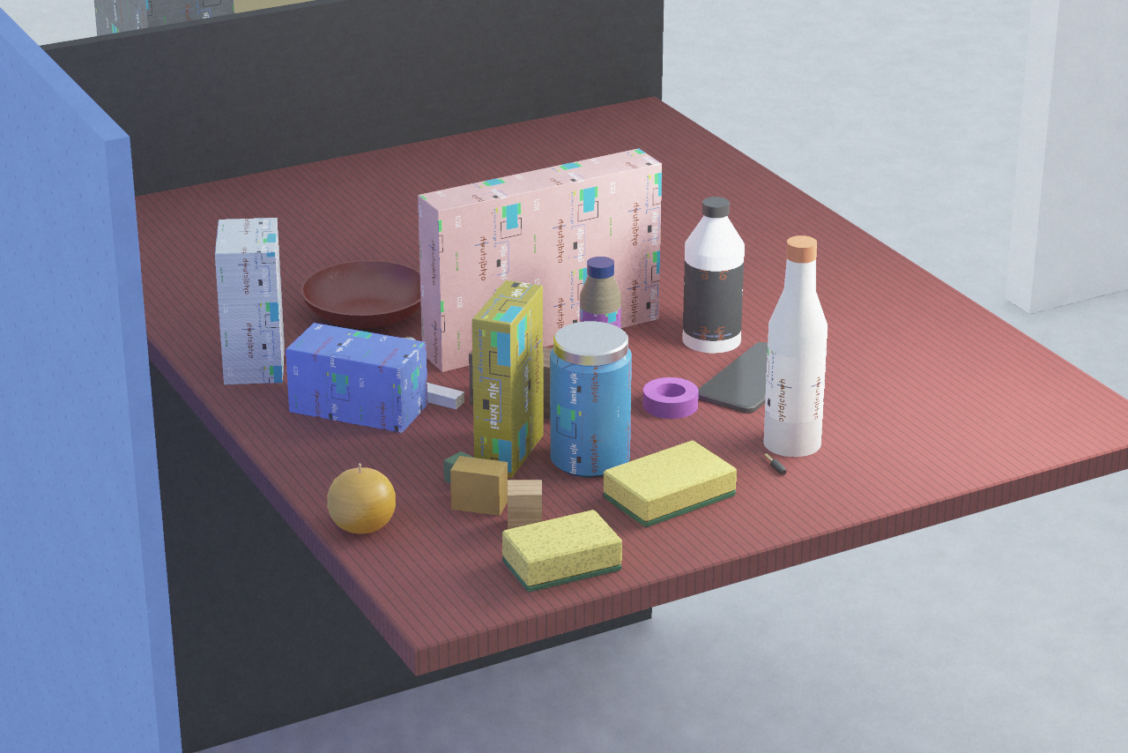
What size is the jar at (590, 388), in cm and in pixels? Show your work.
Physical span ~ 15.9 cm
Edge pixels: (590, 321), (590, 477)
Span in the image = 477 - 321 = 156 px
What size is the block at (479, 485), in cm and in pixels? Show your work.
Physical span ~ 5.6 cm
Edge pixels: (451, 482), (506, 489)
Span in the image = sqrt((506 - 451)**2 + (489 - 482)**2) = 55 px
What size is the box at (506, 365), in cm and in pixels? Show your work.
Physical span ~ 20.0 cm
Edge pixels: (506, 280), (508, 477)
Span in the image = sqrt((508 - 506)**2 + (477 - 280)**2) = 197 px
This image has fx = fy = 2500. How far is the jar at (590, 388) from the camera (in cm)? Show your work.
Distance from the camera = focal length * physical span / span in the image = 2500 * 15.9 / 156 = 254.8 cm
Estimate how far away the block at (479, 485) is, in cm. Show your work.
Distance from the camera = focal length * physical span / span in the image = 2500 * 5.6 / 55 = 254.5 cm
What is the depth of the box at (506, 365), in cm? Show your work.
Distance from the camera = focal length * physical span / span in the image = 2500 * 20.0 / 197 = 253.8 cm
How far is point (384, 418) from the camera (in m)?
2.63
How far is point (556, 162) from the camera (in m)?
3.30
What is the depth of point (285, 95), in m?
3.24
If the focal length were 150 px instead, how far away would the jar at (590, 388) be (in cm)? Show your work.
Distance from the camera = focal length * physical span / span in the image = 150 * 15.9 / 156 = 15.3 cm
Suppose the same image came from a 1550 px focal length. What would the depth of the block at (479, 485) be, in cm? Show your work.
Distance from the camera = focal length * physical span / span in the image = 1550 * 5.6 / 55 = 157.8 cm
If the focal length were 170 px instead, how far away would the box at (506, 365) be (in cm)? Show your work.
Distance from the camera = focal length * physical span / span in the image = 170 * 20.0 / 197 = 17.3 cm
